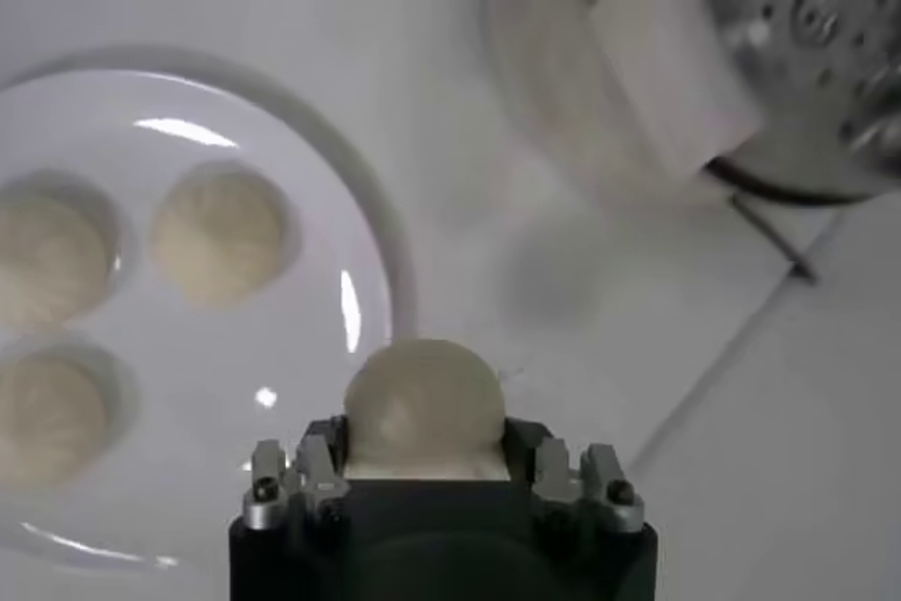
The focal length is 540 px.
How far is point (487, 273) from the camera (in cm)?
41.2
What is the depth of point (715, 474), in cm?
47.4
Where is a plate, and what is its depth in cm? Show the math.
Location: (217, 378)
Opposite edges: (131, 72), (131, 567)
Apparent size = 567 - 72 = 495 px
Real size ≈ 32.6 cm
Depth = focal length · real size / apparent size = 540 · 32.6 / 495 = 35.6 cm
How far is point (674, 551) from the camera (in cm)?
47.9
